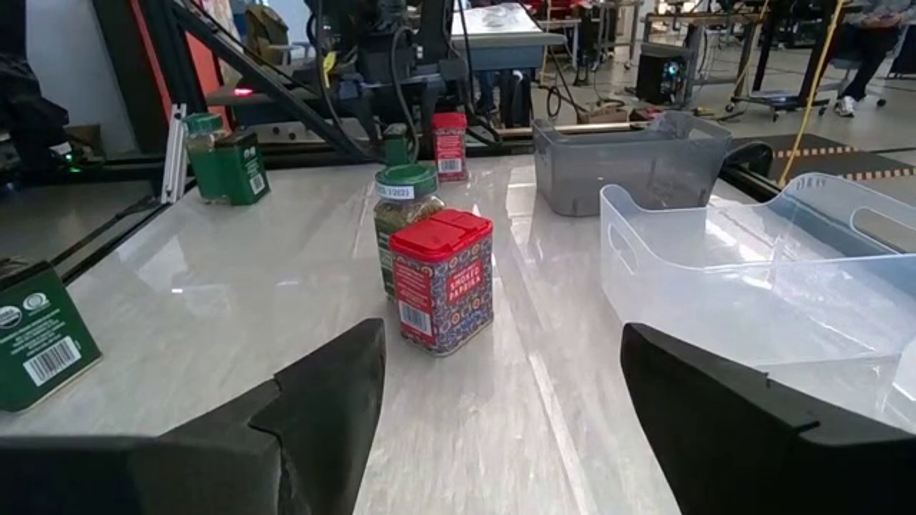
Prompt: Which image direction, right or left, takes a centred tool toward the box @ (49, 349)?
A: left
B: right
Response: A

Prompt: Would turning the camera left swing it away from or toward the box @ (49, 349)?
A: away from
B: toward
Response: B

